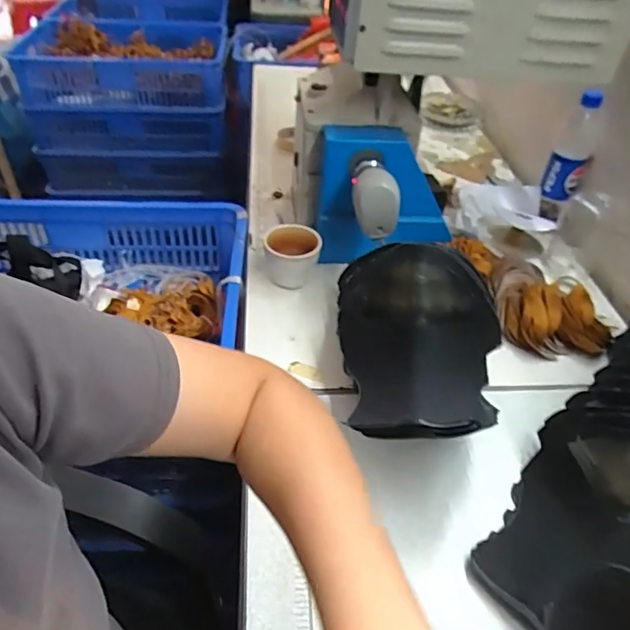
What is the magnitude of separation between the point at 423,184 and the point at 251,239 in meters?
0.286

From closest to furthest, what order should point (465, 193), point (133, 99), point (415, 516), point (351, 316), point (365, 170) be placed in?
1. point (415, 516)
2. point (351, 316)
3. point (365, 170)
4. point (465, 193)
5. point (133, 99)

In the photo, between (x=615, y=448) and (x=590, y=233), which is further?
(x=590, y=233)

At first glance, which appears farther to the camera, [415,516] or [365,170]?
[365,170]

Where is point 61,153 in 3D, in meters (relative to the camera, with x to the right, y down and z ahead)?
(-0.729, -0.465, 1.527)

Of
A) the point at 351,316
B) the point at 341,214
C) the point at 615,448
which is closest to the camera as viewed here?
the point at 615,448

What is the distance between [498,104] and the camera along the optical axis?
1207 mm

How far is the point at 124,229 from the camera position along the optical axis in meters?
0.927

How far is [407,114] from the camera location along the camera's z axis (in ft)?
2.480

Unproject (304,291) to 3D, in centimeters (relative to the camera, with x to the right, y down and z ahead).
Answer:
(-1.5, -3.4, 77.2)

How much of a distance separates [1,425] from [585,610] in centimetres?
30.7

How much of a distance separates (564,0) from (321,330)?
1.567ft

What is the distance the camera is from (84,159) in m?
1.546

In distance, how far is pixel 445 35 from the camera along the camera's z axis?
61.3cm

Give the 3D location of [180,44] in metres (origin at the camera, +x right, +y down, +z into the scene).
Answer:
(-0.428, -0.862, 1.687)

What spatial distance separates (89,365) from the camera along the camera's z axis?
277 millimetres

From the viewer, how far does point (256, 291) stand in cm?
77.0

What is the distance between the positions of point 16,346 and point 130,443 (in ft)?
0.286

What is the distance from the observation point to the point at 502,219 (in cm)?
91.5

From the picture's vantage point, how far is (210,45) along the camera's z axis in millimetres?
1609

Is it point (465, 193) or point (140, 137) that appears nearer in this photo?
point (465, 193)

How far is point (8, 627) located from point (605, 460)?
0.451 metres

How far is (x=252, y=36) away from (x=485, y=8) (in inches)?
51.94
